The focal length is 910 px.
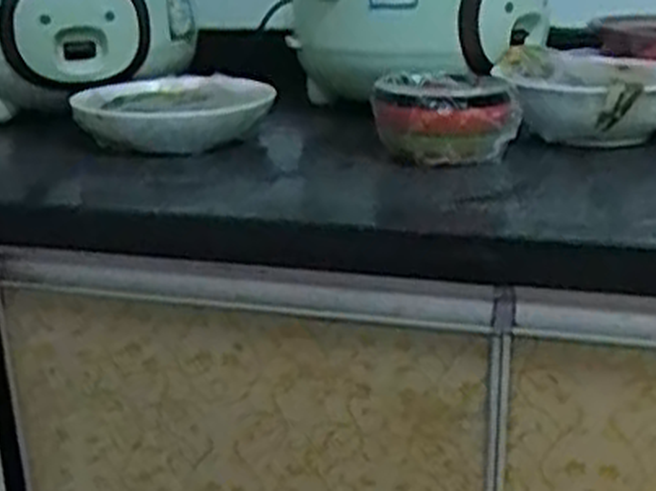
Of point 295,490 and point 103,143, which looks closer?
point 295,490

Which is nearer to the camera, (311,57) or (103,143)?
(103,143)

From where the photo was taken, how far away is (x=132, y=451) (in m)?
0.755

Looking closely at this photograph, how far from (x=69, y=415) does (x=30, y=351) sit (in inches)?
2.45

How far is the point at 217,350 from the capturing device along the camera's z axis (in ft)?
2.256

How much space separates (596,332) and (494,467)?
0.128 m

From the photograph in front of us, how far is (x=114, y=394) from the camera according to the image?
0.743 m

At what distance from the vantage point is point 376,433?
681mm

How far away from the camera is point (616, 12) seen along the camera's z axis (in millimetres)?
980

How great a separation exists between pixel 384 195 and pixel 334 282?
13.8 centimetres

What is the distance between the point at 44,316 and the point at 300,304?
0.223m

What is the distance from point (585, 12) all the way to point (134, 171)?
1.692ft

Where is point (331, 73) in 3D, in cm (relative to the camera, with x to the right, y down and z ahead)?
(0.3, -16.7, 89.1)

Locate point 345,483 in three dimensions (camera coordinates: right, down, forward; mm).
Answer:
(14, 184, 706)

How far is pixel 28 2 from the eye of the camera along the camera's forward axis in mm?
843

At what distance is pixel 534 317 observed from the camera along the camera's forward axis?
619 mm

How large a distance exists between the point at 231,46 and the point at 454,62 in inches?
12.84

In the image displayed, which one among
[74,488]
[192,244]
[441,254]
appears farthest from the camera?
[74,488]

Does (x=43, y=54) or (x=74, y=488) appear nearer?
(x=74, y=488)

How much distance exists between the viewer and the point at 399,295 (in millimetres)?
632

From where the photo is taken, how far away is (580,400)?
627mm

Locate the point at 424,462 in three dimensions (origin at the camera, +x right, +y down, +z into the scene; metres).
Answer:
(0.071, 0.161, 0.680)

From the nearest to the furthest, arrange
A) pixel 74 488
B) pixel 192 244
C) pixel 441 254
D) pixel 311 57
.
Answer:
pixel 441 254, pixel 192 244, pixel 74 488, pixel 311 57
